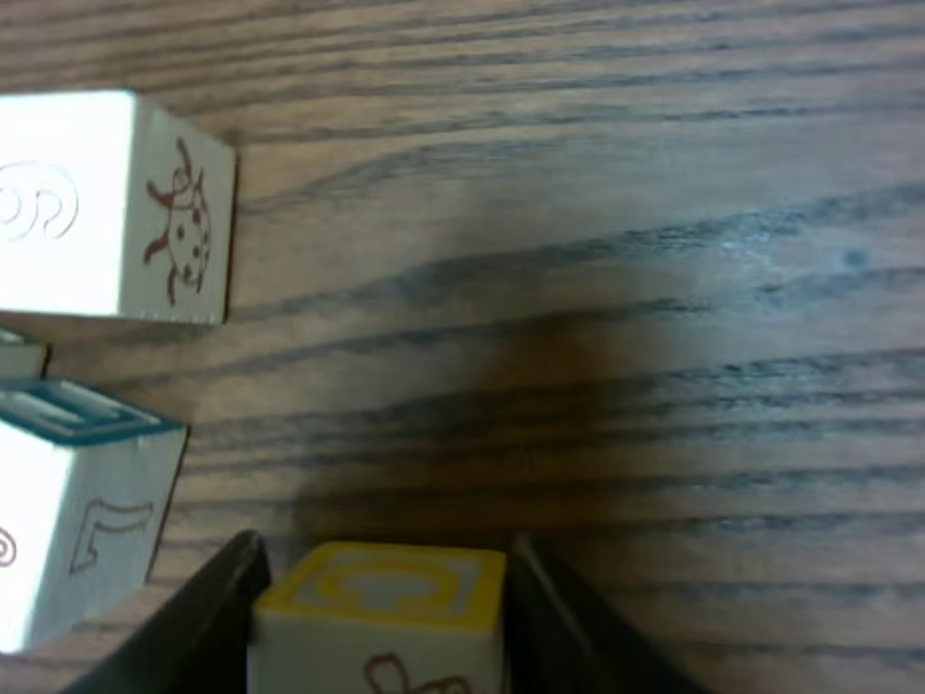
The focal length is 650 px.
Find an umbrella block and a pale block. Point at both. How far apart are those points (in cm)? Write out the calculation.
Umbrella block: at (25, 502), depth: about 8.8 cm
Pale block: at (97, 181), depth: about 8.6 cm
Offset across the image: about 4.5 cm
Depth offset = 8.8 - 8.6 = 0.2 cm
Total distance = sqrt(offset across the image^2 + depth offset^2) = sqrt(4.5^2 + 0.2^2) = 4.5 cm
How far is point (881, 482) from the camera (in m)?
0.086
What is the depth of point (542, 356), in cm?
9.9
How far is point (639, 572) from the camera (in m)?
0.094
